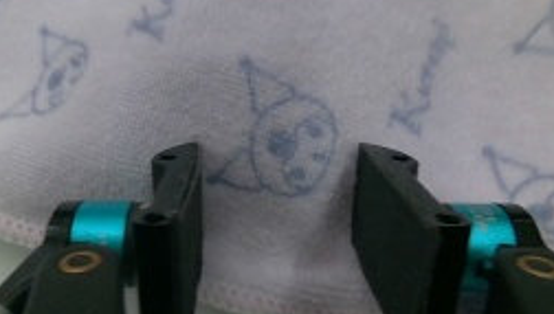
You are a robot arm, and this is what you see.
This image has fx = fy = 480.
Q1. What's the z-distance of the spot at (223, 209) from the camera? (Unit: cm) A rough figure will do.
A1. 10

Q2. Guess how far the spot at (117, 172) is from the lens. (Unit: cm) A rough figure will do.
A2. 10

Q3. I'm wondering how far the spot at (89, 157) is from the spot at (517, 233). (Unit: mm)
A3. 83

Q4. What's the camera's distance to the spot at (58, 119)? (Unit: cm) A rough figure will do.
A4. 10

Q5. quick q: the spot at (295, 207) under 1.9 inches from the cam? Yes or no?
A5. no

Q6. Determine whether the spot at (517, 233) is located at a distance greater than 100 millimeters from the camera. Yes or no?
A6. no

